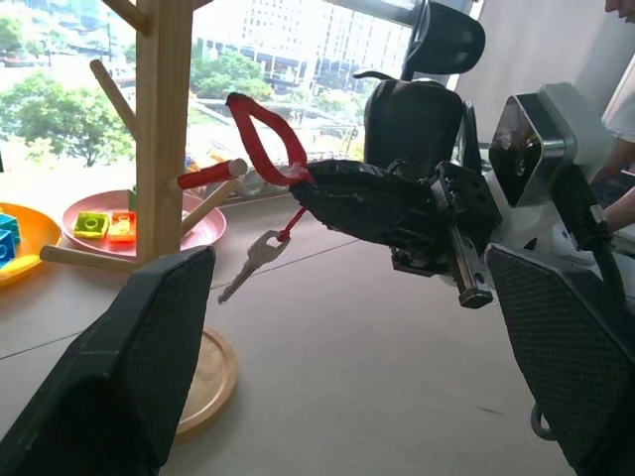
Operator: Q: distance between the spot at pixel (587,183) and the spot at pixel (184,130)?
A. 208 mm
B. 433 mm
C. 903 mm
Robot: A. 208 mm
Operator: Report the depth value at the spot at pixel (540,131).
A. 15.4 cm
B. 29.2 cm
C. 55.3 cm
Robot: A. 15.4 cm
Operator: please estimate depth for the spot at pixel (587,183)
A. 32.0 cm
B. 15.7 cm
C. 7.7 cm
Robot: B. 15.7 cm
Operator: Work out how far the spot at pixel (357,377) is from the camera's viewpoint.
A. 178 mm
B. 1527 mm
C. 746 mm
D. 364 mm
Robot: D. 364 mm
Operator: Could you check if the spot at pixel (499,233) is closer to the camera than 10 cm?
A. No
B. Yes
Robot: A. No
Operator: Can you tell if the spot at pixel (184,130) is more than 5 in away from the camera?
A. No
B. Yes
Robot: B. Yes
